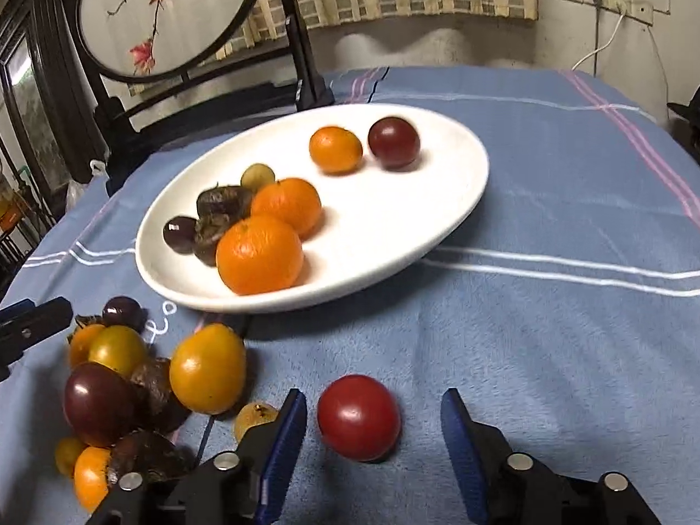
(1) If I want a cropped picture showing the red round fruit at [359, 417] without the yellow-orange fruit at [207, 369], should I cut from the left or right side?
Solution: Left.
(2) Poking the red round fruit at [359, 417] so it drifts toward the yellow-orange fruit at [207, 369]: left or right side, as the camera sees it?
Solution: Right.
